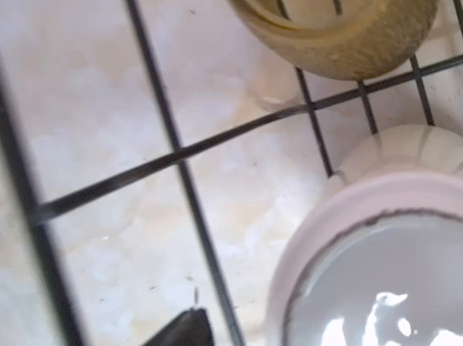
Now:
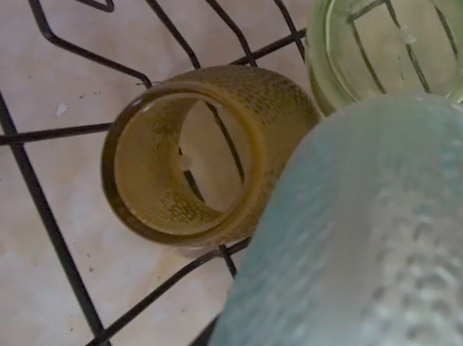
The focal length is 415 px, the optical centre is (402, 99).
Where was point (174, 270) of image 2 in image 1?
[250, 118]
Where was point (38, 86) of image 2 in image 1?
out of view
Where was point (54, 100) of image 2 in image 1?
out of view
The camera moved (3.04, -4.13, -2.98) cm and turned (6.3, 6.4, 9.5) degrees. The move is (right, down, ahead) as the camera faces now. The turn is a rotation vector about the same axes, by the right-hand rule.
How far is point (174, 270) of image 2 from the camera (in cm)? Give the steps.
Match in image 1: (250, 118)
Lens distortion: small, but non-square pixels can throw off triangulation
Estimated depth ≈ 23.0 cm
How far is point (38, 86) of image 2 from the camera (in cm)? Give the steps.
Match in image 1: out of view, so can't triangulate
Estimated depth ≈ 22.7 cm
